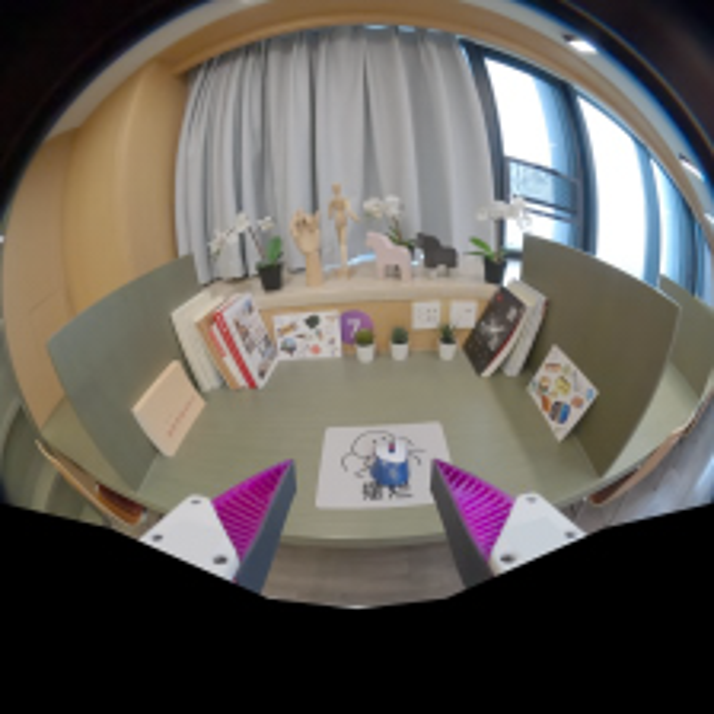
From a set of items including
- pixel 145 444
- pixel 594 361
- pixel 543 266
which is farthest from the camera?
pixel 543 266

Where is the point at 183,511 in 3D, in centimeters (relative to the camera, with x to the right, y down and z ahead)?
(-6.9, 6.2, 8.1)

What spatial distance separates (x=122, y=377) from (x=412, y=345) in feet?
2.701

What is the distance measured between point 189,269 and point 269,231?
0.434 m

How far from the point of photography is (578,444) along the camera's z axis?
46.1 cm

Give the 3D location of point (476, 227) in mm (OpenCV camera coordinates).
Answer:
(509, -549, 1027)

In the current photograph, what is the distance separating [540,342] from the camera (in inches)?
26.09

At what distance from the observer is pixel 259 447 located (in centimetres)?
56.9

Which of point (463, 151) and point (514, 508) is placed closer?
point (514, 508)

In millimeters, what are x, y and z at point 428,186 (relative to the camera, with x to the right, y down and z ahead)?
(294, -701, 973)

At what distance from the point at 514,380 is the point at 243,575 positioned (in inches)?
31.61

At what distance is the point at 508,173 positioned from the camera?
0.981m

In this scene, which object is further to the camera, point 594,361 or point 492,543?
point 594,361

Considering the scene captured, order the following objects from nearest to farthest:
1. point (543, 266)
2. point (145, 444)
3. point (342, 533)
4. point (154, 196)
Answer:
point (342, 533), point (145, 444), point (543, 266), point (154, 196)

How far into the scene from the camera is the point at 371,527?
39.8cm

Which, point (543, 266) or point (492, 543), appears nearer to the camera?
point (492, 543)

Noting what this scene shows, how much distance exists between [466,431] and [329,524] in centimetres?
34.8

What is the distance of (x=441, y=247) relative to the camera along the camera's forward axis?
0.799 meters

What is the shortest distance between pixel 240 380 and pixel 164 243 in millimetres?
780

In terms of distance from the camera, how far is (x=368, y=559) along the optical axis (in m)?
0.950

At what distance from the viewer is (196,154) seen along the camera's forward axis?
30.90 inches

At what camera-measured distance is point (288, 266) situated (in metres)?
1.075

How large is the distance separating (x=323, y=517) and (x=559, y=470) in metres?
0.478
